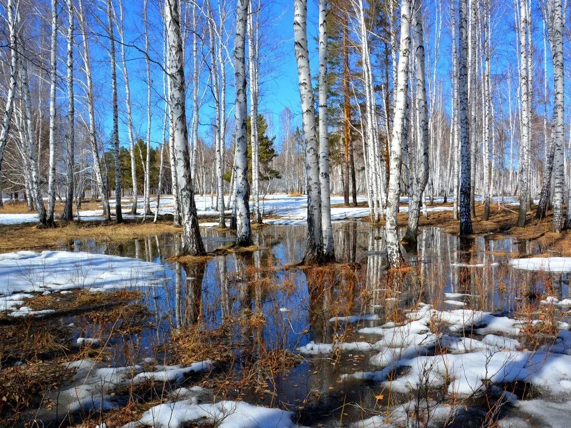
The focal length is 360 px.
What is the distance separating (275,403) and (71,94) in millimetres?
19453

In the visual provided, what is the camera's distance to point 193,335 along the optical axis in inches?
156

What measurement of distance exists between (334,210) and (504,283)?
22243mm

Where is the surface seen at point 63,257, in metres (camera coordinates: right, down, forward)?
(-5.82, 1.13, 9.44)

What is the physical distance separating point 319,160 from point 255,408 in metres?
6.30

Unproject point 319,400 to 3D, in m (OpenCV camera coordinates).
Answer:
(0.27, 1.48, 2.85)

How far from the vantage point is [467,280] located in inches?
262

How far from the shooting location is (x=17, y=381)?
10.1 feet

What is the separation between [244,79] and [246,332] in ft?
27.9

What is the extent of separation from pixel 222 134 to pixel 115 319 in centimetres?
1553

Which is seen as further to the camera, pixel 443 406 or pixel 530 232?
pixel 530 232

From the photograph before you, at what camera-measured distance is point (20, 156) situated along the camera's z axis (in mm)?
25211

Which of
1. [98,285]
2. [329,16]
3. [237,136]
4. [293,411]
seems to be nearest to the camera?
[293,411]

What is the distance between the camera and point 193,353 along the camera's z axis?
3674mm

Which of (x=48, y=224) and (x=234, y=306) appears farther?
(x=48, y=224)

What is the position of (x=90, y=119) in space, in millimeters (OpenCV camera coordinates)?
(-10330, -5021, 19111)

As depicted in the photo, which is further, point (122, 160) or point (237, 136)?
point (122, 160)

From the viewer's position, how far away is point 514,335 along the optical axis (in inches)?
155

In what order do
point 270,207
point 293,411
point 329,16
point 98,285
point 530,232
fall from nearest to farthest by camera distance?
point 293,411 → point 98,285 → point 530,232 → point 329,16 → point 270,207

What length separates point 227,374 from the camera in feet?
10.9

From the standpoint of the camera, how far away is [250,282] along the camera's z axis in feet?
22.8

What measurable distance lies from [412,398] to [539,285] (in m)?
4.73

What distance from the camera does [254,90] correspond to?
18.3 metres
